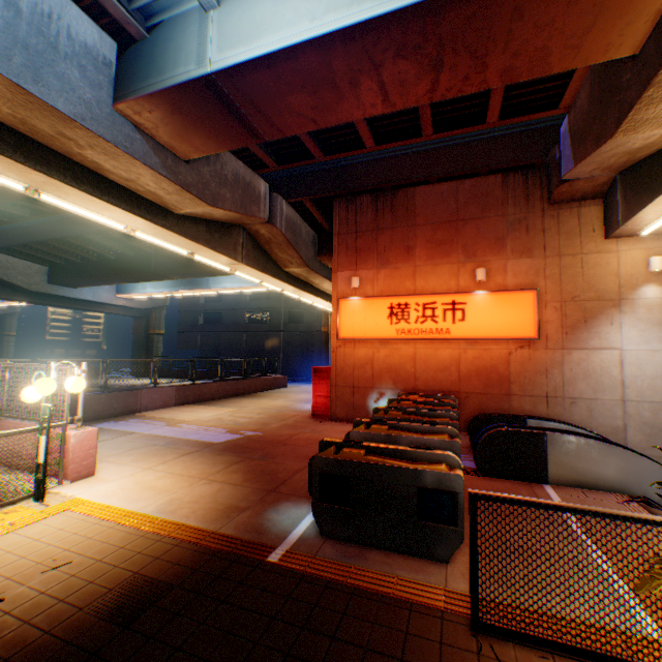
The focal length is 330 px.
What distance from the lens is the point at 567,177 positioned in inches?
370

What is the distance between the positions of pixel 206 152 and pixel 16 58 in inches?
146

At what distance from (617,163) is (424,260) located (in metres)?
5.56

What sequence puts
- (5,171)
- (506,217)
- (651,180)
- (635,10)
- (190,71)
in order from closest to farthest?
(635,10)
(190,71)
(5,171)
(651,180)
(506,217)

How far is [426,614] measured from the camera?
3.16 m

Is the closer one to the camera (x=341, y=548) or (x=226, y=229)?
(x=341, y=548)

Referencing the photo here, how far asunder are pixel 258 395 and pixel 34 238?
55.3 feet

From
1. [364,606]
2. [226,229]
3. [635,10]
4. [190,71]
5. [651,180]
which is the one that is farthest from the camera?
[226,229]

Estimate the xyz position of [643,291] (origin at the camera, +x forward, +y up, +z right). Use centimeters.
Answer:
(979, 118, 925)

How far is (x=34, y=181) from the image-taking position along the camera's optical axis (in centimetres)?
735

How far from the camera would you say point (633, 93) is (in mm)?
5645

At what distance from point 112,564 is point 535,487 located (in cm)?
694

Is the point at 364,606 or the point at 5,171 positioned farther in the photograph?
the point at 5,171

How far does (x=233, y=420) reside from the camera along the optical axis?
12344 millimetres

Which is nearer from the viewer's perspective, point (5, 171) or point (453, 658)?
point (453, 658)

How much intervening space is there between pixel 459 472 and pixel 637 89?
691 centimetres

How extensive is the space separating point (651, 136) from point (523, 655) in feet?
29.0

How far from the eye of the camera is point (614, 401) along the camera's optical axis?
387 inches

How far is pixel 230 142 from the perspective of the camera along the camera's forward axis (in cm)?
815

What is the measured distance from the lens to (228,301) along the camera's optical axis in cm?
4491

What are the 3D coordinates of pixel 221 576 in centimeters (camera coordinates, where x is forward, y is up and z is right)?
(365, -271, -120)

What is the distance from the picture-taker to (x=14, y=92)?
5629mm

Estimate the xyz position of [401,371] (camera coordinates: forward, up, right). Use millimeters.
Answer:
(12031, -1485, 2575)
